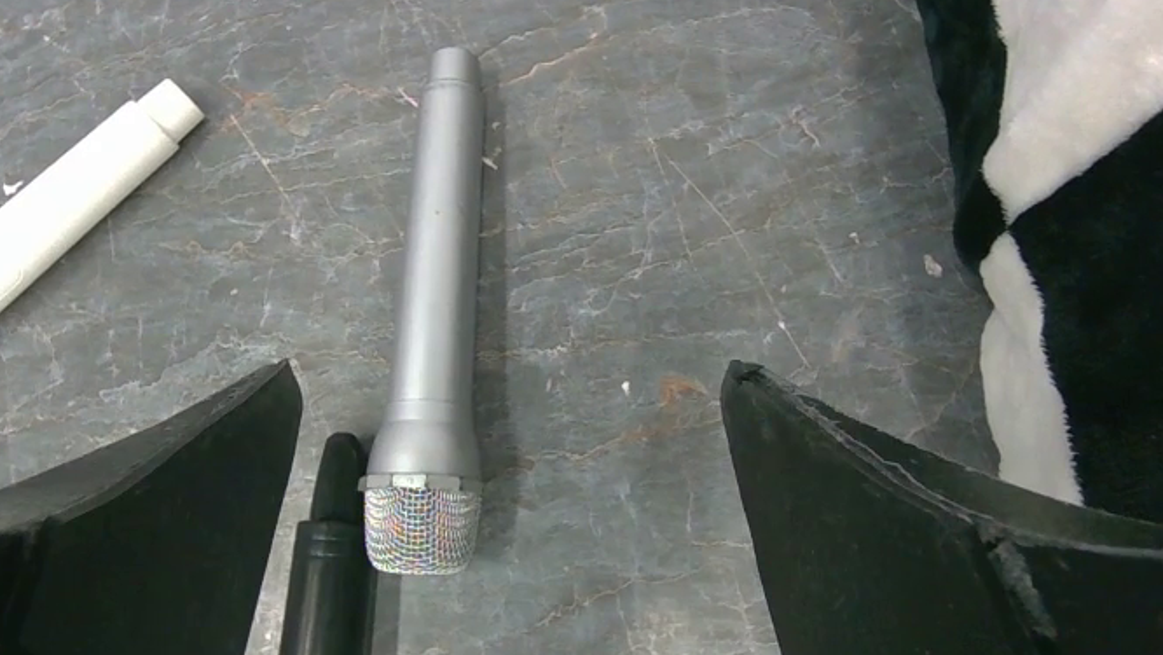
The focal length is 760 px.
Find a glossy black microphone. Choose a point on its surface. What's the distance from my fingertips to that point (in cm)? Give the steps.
Where the fingertips would meet: pixel (508, 379), depth ≈ 15.0 cm
Glossy black microphone: pixel (332, 575), depth ≈ 28.7 cm
Forward = object depth - fingertip depth = 28.7 - 15.0 = 13.7 cm
Right of the fingertips ≈ -6.9 cm
Down from the fingertips ≈ 9.1 cm
Total distance = sqrt(forward^2 + right^2 + down^2) = sqrt(13.7^2 + (-6.9)^2 + 9.1^2) = 17.8 cm
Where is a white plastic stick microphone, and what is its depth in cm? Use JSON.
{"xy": [419, 482], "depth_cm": 27.4}
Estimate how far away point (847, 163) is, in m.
0.344
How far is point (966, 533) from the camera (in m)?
0.071
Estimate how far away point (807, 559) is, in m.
0.108
